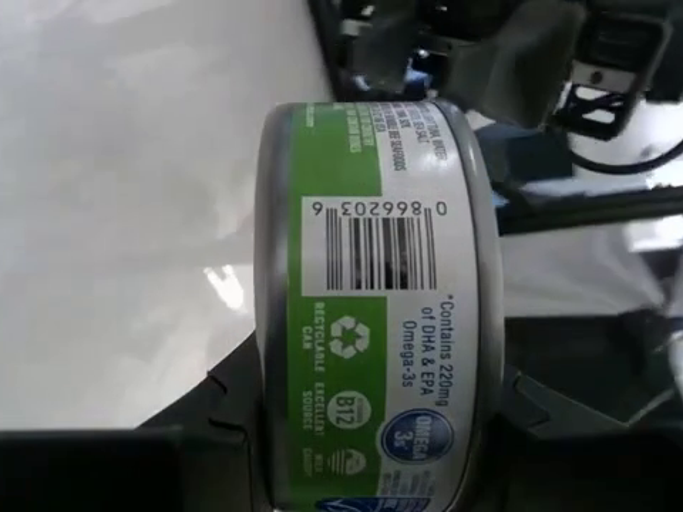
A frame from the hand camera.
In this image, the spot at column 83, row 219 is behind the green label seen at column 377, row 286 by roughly 0.139 m.
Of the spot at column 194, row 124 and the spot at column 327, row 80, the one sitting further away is the spot at column 327, row 80.
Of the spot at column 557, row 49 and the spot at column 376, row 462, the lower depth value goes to the spot at column 376, row 462.
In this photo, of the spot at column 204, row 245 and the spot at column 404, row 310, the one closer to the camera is the spot at column 404, row 310.
